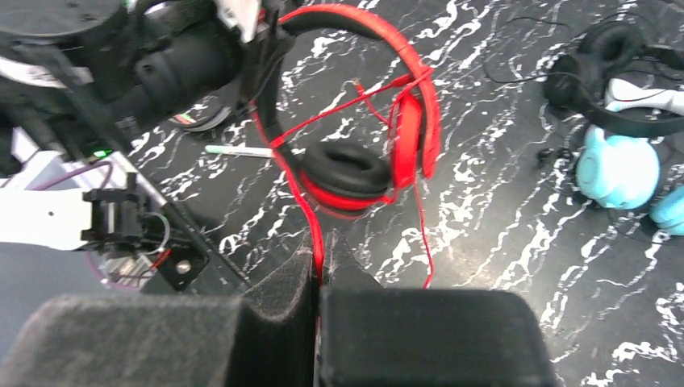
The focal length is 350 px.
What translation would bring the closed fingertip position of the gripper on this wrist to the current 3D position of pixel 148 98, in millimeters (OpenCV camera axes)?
(-100, -72, 44)

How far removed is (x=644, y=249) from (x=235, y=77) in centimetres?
51.8

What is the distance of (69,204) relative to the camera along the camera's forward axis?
0.393 m

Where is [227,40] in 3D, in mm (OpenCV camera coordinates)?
(-72, -97, 216)

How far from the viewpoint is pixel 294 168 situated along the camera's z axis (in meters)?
0.360

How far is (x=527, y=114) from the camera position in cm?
50.0

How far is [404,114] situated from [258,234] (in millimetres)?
323

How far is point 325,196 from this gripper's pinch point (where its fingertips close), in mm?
187

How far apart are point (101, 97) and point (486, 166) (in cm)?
45.9

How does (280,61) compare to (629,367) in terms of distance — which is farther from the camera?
(629,367)

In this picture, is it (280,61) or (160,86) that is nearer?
(160,86)

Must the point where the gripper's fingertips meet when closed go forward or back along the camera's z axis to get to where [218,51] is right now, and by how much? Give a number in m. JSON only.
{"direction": "forward", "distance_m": 0.067}

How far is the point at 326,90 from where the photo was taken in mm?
562

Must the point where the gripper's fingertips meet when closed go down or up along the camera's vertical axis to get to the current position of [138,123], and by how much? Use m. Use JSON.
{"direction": "up", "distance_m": 0.059}

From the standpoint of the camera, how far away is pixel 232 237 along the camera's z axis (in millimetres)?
533

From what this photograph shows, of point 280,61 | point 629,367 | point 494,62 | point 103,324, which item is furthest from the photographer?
point 494,62

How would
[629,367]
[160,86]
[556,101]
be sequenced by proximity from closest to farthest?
1. [160,86]
2. [629,367]
3. [556,101]

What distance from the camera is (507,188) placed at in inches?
18.96

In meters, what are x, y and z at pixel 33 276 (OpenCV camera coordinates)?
(-0.518, 0.132, 0.580)

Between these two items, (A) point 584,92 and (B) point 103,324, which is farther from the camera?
(A) point 584,92

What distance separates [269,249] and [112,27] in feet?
1.342

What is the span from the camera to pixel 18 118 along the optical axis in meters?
0.169

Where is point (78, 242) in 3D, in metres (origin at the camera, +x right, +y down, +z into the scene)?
(-0.300, 0.051, 0.394)

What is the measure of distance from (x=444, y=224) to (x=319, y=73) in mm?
312

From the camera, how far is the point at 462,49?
539 mm

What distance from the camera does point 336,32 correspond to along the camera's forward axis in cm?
58.3

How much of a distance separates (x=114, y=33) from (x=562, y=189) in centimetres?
51.3
